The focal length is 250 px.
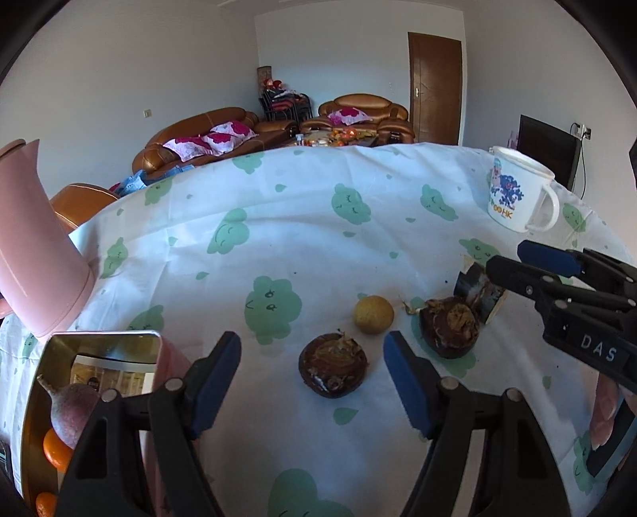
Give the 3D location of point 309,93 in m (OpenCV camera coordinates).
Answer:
(-0.031, -3.022, 3.304)

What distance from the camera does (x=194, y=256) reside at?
0.242 meters

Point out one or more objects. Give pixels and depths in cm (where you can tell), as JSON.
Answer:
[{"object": "dark round fruit", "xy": [334, 369], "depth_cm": 12.2}, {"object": "small yellow fruit", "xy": [373, 314], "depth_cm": 15.0}, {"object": "purple fruit", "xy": [73, 410]}, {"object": "pink kettle", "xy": [36, 255]}, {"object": "tablecloth", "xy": [302, 223], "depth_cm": 25.6}, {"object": "tin box", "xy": [103, 337]}]

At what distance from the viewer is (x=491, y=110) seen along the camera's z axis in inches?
75.71

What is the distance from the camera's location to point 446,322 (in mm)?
132

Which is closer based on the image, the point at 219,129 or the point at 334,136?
the point at 334,136

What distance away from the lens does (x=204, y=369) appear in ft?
0.259

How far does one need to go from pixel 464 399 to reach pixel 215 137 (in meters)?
2.749

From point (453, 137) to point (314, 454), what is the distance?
448.1cm

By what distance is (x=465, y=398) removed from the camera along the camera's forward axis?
0.198 ft

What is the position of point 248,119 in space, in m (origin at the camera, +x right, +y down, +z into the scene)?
(-0.899, -2.169, 2.896)

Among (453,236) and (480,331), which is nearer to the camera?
(480,331)

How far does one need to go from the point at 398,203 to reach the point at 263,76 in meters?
4.510

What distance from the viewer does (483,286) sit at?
139 millimetres

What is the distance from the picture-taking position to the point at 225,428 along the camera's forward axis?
115 millimetres

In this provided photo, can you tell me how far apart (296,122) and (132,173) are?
2358mm

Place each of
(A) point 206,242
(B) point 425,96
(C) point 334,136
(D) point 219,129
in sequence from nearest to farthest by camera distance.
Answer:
(A) point 206,242
(C) point 334,136
(D) point 219,129
(B) point 425,96

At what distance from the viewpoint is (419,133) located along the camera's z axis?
3270 mm
